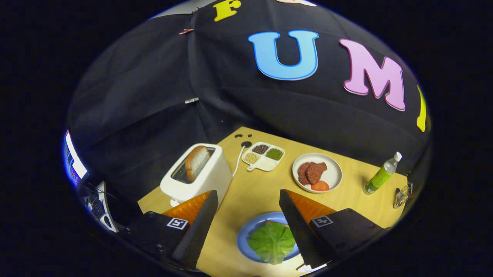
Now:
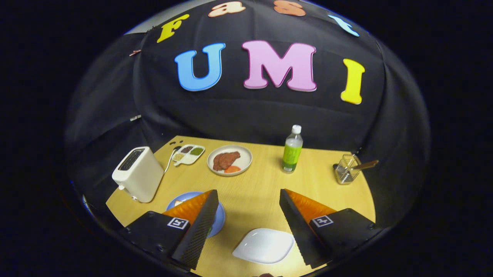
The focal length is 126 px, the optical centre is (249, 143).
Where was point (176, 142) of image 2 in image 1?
[244, 135]
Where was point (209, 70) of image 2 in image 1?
[301, 59]
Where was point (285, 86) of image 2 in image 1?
[383, 100]
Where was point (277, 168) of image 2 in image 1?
[361, 188]
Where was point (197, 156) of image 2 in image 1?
[276, 160]
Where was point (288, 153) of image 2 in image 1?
[381, 178]
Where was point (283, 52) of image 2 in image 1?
[380, 62]
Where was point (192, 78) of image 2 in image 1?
[276, 64]
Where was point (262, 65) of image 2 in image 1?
[364, 70]
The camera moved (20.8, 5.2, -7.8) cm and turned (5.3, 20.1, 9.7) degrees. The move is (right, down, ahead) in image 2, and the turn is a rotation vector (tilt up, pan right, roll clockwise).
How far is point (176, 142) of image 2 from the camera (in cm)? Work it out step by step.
Match in image 1: (244, 135)
Lens distortion: too large to triangulate
Depth by eye ≈ 74.7 cm
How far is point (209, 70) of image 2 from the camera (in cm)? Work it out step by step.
Match in image 1: (301, 59)
Lens distortion: too large to triangulate
Depth by eye ≈ 52.7 cm
